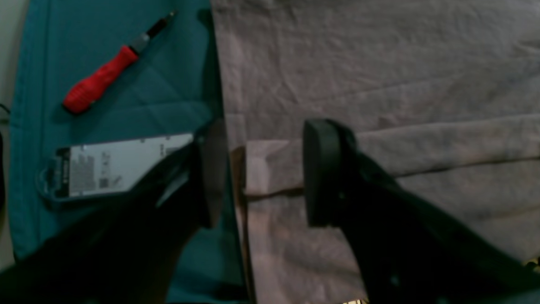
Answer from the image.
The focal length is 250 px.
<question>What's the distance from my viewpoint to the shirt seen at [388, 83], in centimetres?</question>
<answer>23.0 cm.</answer>
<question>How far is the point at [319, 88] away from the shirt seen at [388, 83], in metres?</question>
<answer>0.063 m.</answer>
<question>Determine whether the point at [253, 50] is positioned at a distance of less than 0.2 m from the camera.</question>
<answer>No.</answer>
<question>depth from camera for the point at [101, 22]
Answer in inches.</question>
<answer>10.4 in.</answer>
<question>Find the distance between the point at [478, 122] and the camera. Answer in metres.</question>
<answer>0.218 m.</answer>
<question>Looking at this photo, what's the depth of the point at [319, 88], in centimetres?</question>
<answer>23.3 cm.</answer>
